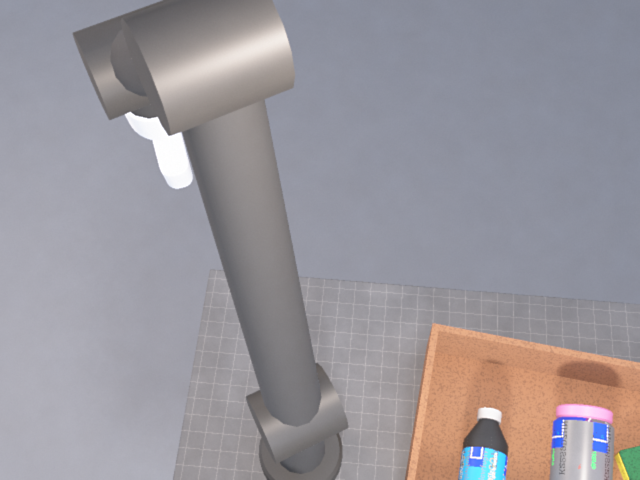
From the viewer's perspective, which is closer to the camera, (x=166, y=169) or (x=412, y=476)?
(x=166, y=169)

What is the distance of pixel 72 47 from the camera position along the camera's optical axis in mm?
2244

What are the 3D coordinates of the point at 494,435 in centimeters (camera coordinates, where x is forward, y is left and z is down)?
(104.6, -21.5, 24.1)

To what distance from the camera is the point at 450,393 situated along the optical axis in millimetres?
1128

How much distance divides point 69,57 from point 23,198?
0.438 meters

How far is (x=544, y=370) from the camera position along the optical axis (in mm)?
1132

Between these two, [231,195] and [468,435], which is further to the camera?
[468,435]

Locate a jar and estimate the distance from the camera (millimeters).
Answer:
(582, 443), 1006 millimeters

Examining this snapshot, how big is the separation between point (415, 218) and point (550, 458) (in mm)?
957

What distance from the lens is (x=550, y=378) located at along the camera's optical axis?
3.729ft

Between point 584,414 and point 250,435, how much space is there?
1.376 feet

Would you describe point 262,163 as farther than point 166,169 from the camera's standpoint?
No

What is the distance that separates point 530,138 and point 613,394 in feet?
3.519

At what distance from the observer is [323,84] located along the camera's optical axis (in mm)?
2176

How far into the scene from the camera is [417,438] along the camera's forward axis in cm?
102.6

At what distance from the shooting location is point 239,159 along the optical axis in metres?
0.587

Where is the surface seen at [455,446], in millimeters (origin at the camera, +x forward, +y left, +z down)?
(1093, -174, 266)

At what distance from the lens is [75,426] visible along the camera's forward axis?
1.746 metres
